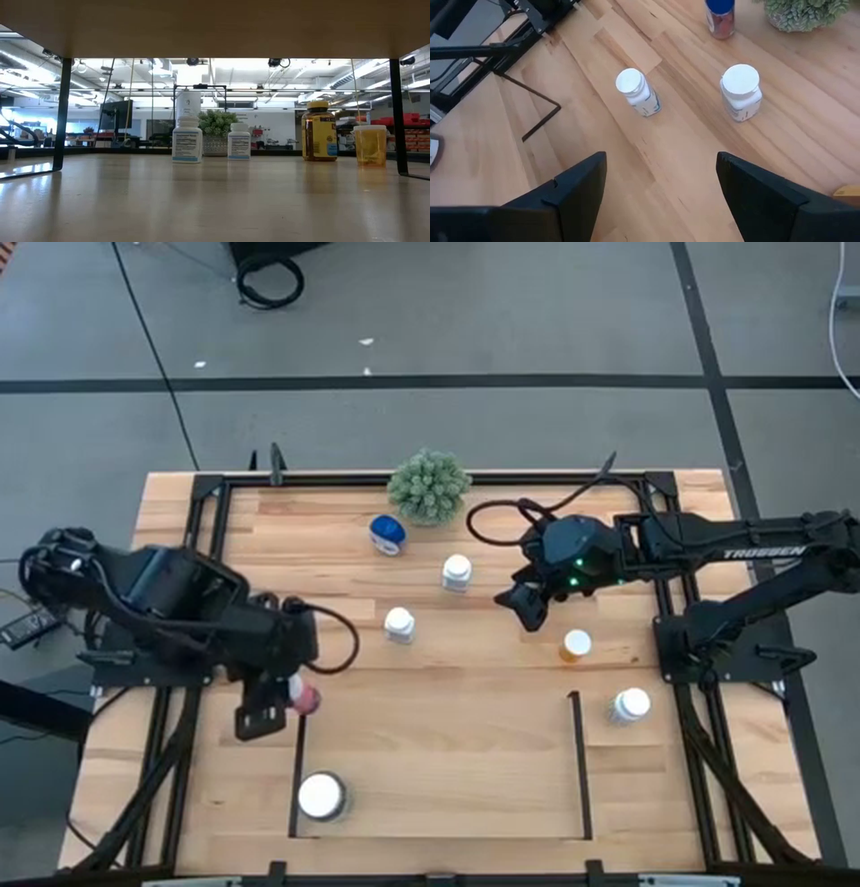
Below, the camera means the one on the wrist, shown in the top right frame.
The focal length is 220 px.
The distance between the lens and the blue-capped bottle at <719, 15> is 309 mm.
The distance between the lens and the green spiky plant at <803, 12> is 253 mm.
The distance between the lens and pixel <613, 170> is 365 mm.
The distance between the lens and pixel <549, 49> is 532 mm.
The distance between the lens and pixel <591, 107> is 425 mm.
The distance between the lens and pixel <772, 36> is 335 mm.
